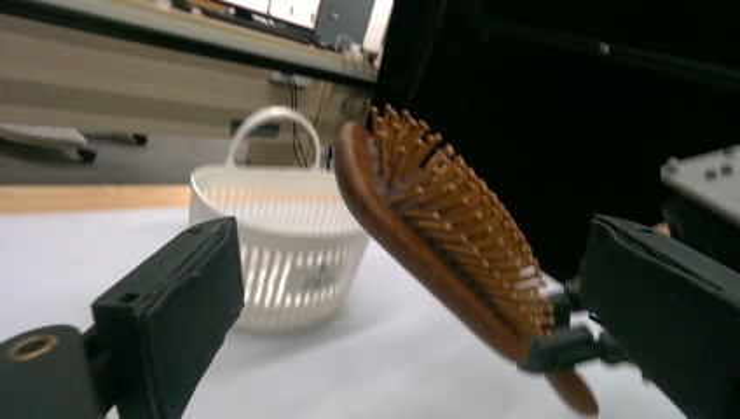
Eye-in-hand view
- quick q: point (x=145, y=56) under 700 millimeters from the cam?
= No
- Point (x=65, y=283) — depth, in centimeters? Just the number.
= 29.1
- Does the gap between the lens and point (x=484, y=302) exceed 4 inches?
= Yes
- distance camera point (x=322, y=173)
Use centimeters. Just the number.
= 38.7
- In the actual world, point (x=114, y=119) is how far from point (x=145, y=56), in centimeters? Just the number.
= 24.0
